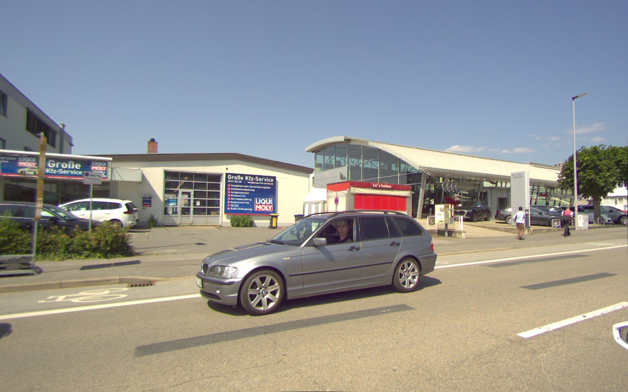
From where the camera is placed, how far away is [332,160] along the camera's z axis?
4139cm

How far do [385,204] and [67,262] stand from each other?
1411cm

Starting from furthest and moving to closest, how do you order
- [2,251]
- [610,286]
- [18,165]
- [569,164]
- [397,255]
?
[569,164] > [18,165] > [2,251] > [610,286] > [397,255]

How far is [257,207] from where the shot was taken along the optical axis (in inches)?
991

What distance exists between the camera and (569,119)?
74.8ft

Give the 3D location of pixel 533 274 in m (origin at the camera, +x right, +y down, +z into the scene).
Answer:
(4.89, 1.65, 7.26)

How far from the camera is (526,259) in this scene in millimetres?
9521

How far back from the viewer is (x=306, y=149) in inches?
1842

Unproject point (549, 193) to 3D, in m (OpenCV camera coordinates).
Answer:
(25.64, -0.54, 35.34)

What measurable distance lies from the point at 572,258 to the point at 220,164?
21.2 metres

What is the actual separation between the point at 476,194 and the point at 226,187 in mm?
23687

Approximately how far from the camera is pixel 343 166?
129 ft

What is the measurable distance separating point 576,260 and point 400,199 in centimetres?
966

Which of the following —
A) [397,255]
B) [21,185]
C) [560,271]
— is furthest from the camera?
[21,185]

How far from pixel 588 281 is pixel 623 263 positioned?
3.61 m

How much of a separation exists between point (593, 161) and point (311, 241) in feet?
96.2

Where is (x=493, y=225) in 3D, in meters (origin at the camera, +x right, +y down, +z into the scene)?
(12.13, 1.82, 22.12)

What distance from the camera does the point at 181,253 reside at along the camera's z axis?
10.3m

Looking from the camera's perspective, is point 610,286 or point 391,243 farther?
point 610,286

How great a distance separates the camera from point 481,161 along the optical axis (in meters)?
36.4

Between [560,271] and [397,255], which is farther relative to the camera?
[560,271]

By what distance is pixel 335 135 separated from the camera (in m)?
39.1

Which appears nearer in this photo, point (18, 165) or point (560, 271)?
point (560, 271)
